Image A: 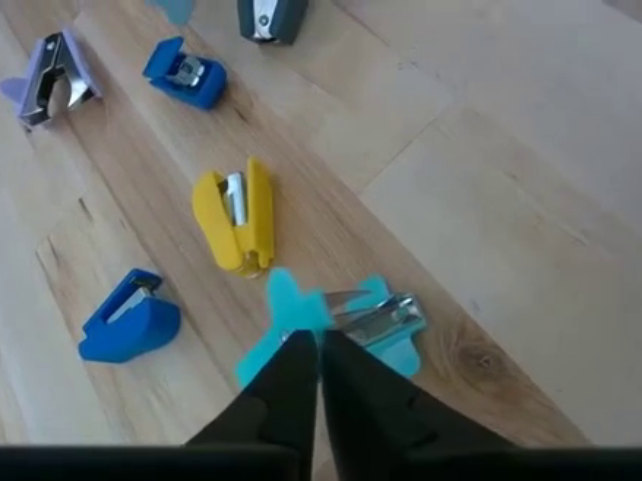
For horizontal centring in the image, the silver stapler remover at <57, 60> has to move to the right.
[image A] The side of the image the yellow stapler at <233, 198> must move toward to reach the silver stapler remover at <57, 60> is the left.
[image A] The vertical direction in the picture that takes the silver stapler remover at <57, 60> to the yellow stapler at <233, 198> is down.
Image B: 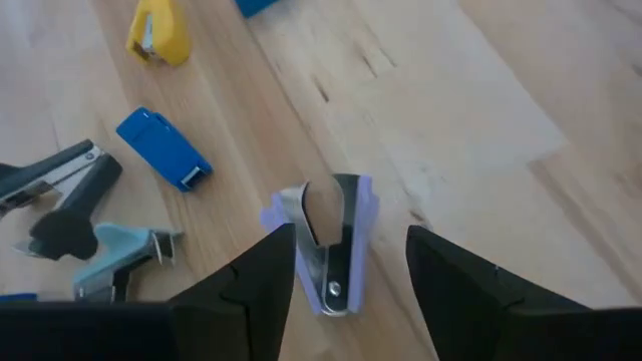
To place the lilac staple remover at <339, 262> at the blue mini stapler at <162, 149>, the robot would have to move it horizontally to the left in the image.
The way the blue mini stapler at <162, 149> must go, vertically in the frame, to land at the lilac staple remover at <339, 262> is down.
